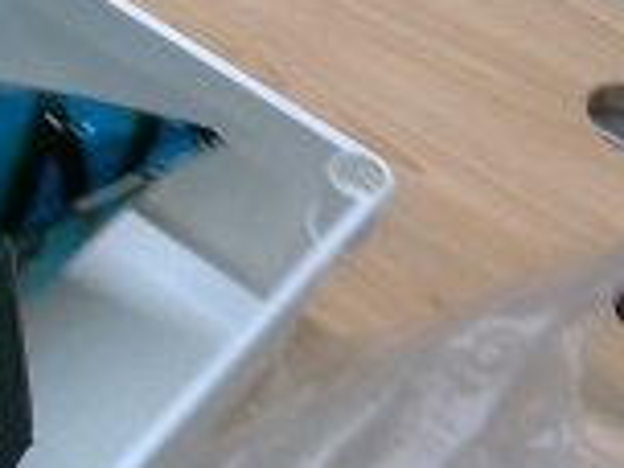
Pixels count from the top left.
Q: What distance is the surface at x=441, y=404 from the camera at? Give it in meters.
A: 0.217 m
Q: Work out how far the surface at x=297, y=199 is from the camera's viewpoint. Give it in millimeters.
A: 284 mm
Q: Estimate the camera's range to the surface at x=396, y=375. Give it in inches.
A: 8.8 in
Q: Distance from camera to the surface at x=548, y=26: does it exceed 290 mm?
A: Yes
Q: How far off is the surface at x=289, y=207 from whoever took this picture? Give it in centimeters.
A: 28.8 cm
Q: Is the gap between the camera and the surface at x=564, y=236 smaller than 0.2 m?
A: No
